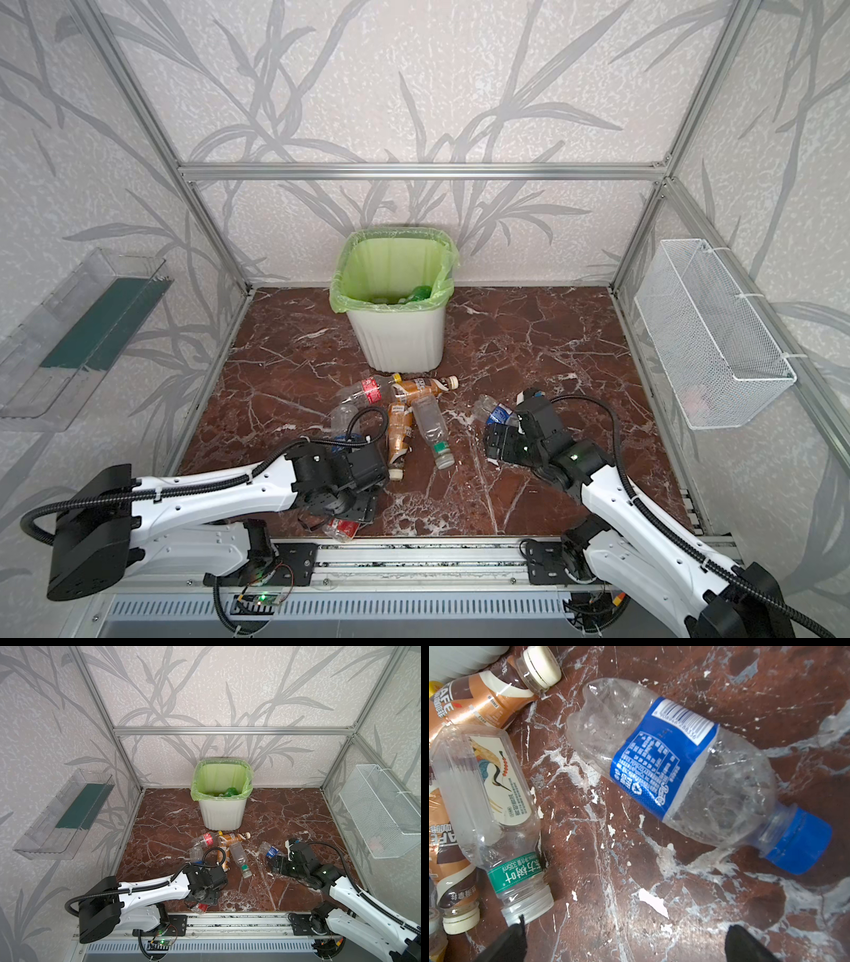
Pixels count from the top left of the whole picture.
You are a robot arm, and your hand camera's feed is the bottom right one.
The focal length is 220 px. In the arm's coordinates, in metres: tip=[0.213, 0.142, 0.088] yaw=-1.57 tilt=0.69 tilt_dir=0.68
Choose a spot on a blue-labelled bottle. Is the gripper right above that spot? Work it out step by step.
Blue-labelled bottle: pixel (677, 761)
Spot straight below the gripper: (670, 885)
Error right in the image ≈ 0.016 m
Error up in the image ≈ 0.076 m
Image right, in the arm's axes = (cos(yaw), sin(yaw)) = (cos(-1.57), sin(-1.57)) = (0.001, -1.000)
Image up, in the arm's axes = (-sin(yaw), cos(yaw)) = (1.000, 0.001)
Move = error right × image right + error up × image up = 0.016 × (0.001, -1.000) + 0.076 × (1.000, 0.001) = (0.076, -0.016) m
Goal = tip + move = (0.213, 0.142) + (0.076, -0.016) = (0.289, 0.126) m
Length of the move = √(0.076² + (-0.016)²) = 0.078 m
Lined up (within 0.02 m)? 0.078 ≥ 0.02, so no
